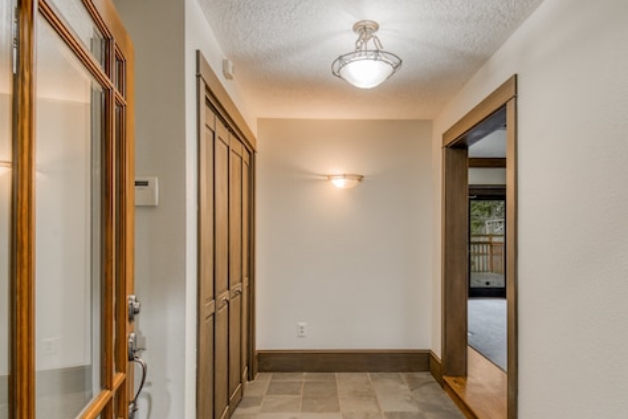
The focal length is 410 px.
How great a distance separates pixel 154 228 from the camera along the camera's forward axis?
77.5 inches

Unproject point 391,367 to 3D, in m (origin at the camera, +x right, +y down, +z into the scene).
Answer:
(0.79, 1.60, 3.97)

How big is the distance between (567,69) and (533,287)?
107cm

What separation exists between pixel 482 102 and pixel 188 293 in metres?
2.28

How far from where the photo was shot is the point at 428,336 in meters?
4.02

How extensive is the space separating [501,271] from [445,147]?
588cm

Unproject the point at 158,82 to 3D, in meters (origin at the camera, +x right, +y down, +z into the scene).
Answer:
(-0.73, -0.59, 2.01)

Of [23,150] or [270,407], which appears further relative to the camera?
[270,407]

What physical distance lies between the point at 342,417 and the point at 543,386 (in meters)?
1.57

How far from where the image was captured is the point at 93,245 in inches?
45.7

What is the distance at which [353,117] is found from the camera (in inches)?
163

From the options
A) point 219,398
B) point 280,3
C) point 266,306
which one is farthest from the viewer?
point 266,306

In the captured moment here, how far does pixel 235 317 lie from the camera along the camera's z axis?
10.6 feet

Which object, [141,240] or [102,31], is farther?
[141,240]

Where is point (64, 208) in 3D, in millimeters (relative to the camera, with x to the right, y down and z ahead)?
(-613, 2, 1041)

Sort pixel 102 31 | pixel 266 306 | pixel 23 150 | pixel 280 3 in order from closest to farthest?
pixel 23 150 → pixel 102 31 → pixel 280 3 → pixel 266 306

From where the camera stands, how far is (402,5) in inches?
83.5

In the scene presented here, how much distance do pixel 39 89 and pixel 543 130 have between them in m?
2.08

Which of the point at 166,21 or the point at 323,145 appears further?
the point at 323,145

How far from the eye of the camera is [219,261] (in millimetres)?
2694

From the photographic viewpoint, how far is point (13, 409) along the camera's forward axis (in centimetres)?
74

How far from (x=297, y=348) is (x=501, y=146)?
4058 mm

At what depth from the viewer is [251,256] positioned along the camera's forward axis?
3897 millimetres
